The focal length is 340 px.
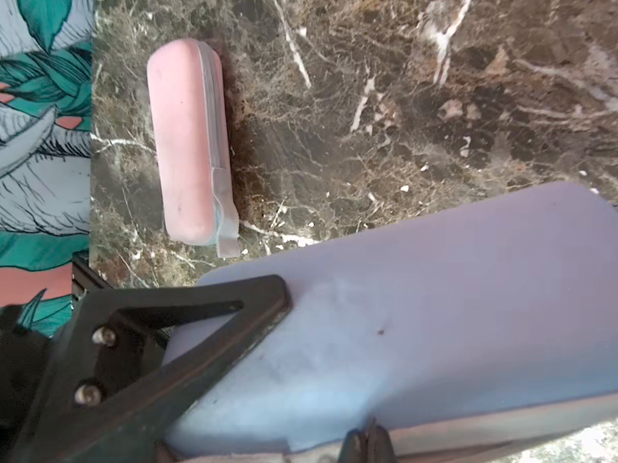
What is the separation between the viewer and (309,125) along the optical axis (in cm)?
30.2

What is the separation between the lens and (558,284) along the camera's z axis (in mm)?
85

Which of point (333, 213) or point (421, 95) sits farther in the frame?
point (333, 213)

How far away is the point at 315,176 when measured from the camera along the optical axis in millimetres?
303

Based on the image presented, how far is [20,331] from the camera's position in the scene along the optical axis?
0.13 metres

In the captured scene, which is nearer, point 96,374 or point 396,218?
point 96,374

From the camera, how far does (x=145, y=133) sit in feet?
1.49

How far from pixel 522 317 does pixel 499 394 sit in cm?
2.0

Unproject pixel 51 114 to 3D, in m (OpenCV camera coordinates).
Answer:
(-0.349, -0.148, 0.542)

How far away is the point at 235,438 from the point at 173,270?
1.240 ft

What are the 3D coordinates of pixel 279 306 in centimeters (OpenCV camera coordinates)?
(-0.9, 2.4, 11.6)

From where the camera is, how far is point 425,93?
236 millimetres

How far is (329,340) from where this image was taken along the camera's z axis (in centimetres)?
10.4

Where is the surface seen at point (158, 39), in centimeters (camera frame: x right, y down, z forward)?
(-16.0, -19.6, 41.7)

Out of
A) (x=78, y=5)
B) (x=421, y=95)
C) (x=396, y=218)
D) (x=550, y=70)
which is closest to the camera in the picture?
(x=550, y=70)

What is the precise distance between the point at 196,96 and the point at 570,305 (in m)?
0.33

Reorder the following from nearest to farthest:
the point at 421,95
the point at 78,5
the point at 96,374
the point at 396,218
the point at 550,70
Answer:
the point at 96,374 < the point at 550,70 < the point at 421,95 < the point at 396,218 < the point at 78,5

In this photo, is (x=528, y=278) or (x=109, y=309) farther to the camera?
(x=109, y=309)

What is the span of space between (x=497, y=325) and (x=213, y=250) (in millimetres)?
351

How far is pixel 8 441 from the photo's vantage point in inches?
4.17

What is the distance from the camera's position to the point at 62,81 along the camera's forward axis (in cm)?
53.9

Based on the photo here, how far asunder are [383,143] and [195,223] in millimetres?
185
